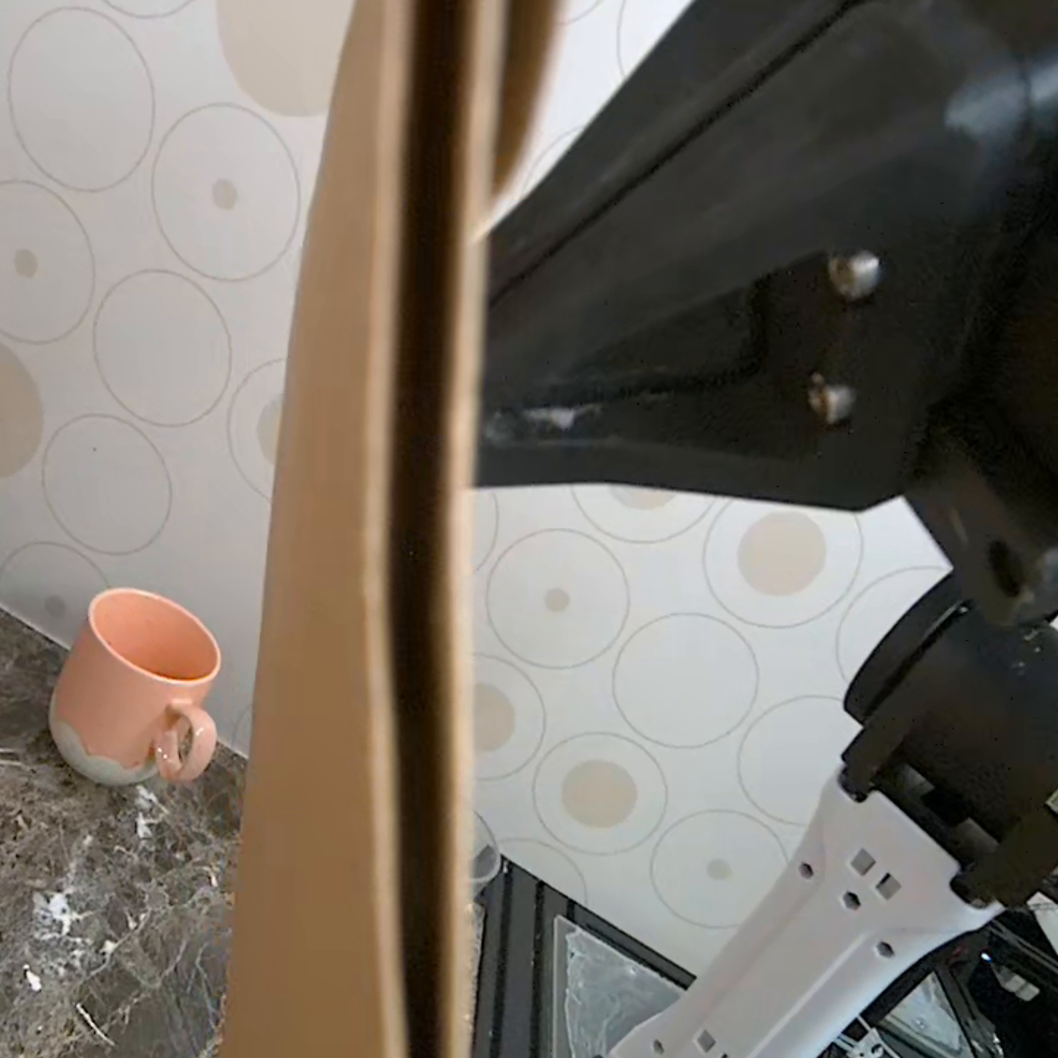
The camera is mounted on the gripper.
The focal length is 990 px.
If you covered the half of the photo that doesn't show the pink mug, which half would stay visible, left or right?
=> Left
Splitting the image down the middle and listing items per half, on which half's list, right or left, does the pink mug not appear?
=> Right
